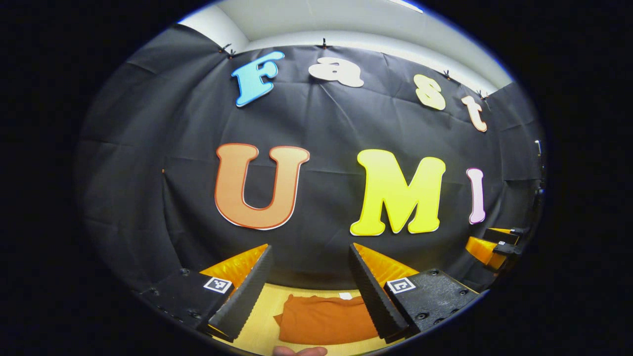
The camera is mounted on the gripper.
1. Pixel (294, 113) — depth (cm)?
45.8
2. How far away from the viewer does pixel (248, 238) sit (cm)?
42.8
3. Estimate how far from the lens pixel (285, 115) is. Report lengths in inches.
18.1
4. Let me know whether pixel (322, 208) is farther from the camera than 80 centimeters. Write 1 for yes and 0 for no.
0
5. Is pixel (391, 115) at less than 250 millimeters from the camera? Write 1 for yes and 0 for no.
0
